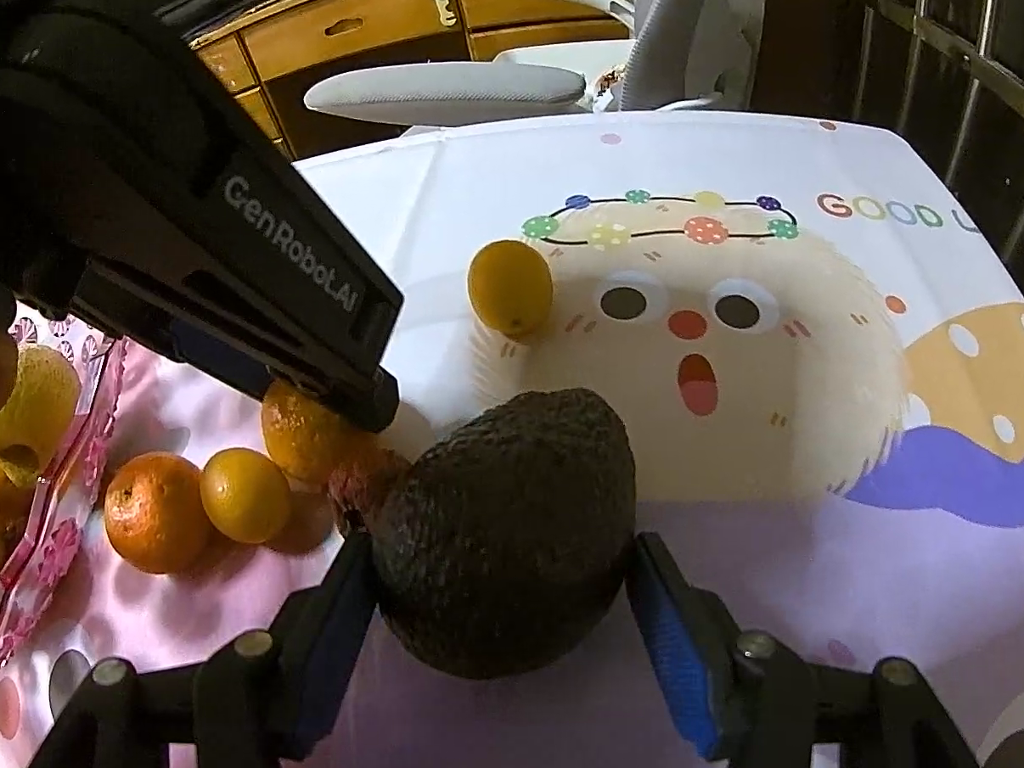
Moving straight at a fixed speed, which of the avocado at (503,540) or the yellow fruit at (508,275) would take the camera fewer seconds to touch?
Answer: the avocado
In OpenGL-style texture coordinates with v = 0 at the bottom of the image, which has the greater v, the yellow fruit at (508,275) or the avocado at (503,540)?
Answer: the yellow fruit
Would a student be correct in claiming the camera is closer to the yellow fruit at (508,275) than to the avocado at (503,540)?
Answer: no
